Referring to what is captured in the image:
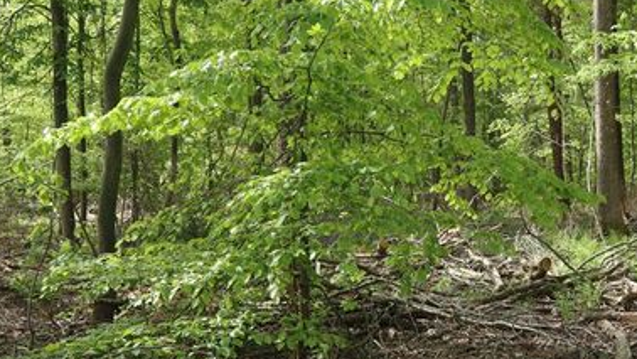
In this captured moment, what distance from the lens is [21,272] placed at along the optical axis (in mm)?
10650

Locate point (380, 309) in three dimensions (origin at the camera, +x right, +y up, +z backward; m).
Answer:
(0.61, -1.28, -7.44)

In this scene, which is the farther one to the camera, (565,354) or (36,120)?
(36,120)

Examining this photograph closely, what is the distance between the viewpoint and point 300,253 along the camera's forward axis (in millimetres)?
4423

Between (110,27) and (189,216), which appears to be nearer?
(189,216)

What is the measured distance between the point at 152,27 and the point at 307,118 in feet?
38.8

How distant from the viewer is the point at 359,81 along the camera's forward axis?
5.19 m

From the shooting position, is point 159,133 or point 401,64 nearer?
point 159,133

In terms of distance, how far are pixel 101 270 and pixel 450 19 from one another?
3.05 metres

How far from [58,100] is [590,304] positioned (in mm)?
8091

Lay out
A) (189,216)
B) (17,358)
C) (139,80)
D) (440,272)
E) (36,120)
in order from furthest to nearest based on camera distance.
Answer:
(36,120), (139,80), (440,272), (189,216), (17,358)

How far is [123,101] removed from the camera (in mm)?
4800

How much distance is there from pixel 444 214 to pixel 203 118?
164 centimetres

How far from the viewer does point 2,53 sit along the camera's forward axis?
12.2m

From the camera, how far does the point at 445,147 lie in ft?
17.1

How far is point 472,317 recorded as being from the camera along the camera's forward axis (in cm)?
754

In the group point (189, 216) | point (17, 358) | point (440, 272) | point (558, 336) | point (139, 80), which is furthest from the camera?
point (139, 80)

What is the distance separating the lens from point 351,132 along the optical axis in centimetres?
540

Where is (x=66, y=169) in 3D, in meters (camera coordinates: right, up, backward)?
(-3.52, 0.13, -10.98)

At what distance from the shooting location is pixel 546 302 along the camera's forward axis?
8018mm

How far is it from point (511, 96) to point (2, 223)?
39.1 feet

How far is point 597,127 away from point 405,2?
28.5 ft

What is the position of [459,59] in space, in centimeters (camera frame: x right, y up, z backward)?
(115, 97, -622)
